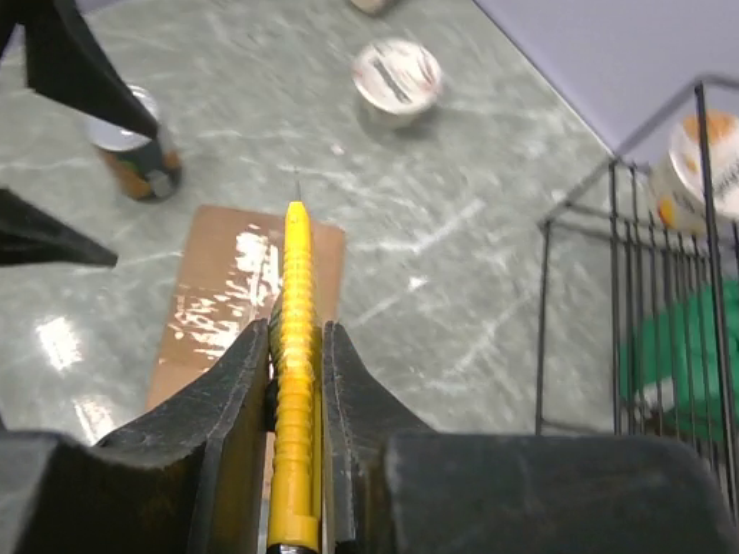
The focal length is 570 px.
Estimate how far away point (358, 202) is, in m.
0.620
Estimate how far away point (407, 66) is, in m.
0.617
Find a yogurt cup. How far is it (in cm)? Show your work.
Pixel: (395, 72)
Opposite edges: (382, 41), (416, 119)
Apparent size = √((416 - 382)² + (119 - 41)²) = 85 px
True size ≈ 9.7 cm
Distance from the camera = focal length × true size / apparent size = 570 × 9.7 / 85 = 65.0 cm
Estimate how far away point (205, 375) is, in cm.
10.4
